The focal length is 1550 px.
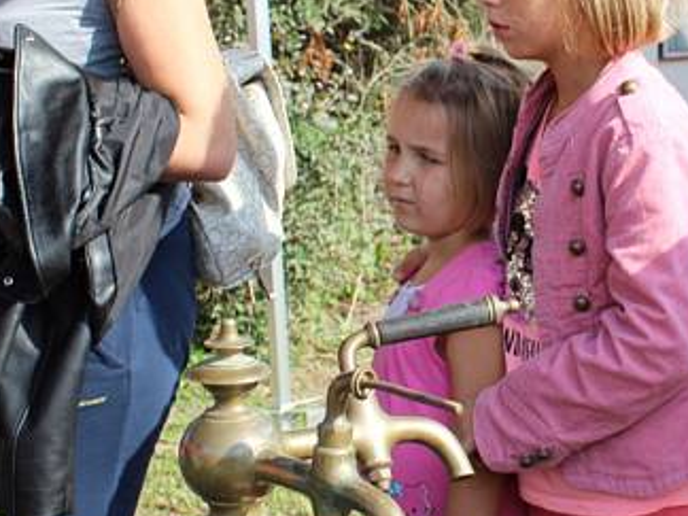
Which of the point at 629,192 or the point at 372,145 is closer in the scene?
the point at 629,192

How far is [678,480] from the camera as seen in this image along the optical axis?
2.03 metres

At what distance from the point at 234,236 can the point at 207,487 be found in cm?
84

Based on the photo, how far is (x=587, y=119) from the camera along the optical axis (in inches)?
79.9

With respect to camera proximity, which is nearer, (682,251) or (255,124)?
(682,251)

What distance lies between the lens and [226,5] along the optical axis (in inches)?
235

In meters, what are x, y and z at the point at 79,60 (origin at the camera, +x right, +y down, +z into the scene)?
(-0.34, -0.26, 2.10)

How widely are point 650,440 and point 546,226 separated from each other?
318mm

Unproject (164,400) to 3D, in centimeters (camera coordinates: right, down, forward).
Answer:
(-24, 20, 219)

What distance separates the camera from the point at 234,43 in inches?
236

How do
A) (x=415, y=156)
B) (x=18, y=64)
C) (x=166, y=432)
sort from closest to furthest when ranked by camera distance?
(x=18, y=64) → (x=415, y=156) → (x=166, y=432)

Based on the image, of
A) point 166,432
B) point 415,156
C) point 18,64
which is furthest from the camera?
point 166,432

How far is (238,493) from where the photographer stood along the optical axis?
4.77 ft

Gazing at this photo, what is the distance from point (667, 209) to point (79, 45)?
799mm

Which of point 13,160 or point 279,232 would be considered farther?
point 279,232

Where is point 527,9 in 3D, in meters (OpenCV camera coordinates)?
(0.24, -0.33, 2.06)

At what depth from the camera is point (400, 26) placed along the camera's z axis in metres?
6.32

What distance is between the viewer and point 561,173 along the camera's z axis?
2.04 m

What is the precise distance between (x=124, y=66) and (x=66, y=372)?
445mm

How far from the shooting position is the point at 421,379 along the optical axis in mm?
2176

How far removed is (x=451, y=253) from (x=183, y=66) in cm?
49

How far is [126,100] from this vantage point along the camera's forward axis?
1.91 metres

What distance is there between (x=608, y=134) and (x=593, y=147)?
3 centimetres
